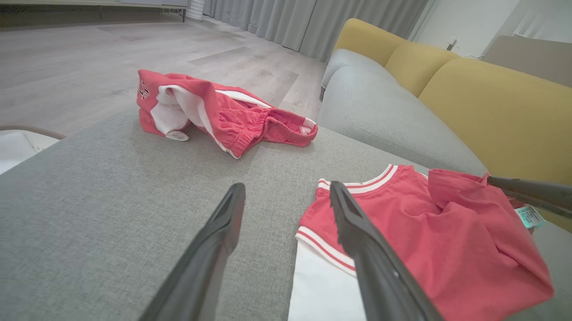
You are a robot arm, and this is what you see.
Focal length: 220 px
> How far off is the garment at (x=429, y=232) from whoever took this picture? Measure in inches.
From where the picture was taken, the garment at (x=429, y=232) is about 9.0 in away.
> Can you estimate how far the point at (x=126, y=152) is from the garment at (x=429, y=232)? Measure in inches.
distance from the garment at (x=429, y=232) to the point at (x=126, y=152) is roughly 13.3 in
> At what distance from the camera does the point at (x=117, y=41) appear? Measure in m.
Relative to the camera, the point at (x=117, y=41) sits at a depth of 1.438 m.
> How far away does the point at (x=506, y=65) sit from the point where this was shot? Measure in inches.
The depth of the point at (x=506, y=65) is 49.5 in.
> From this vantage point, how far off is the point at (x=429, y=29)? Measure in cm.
The point at (x=429, y=29) has a depth from the camera of 248.8 cm.
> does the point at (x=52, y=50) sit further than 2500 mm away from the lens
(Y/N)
N
